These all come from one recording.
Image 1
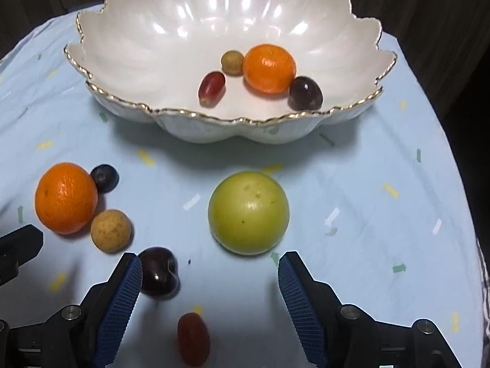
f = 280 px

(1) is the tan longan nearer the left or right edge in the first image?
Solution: left
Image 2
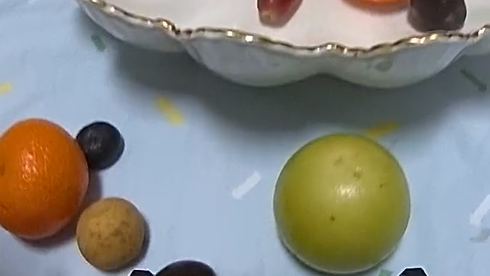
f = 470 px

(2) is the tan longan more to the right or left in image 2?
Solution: left
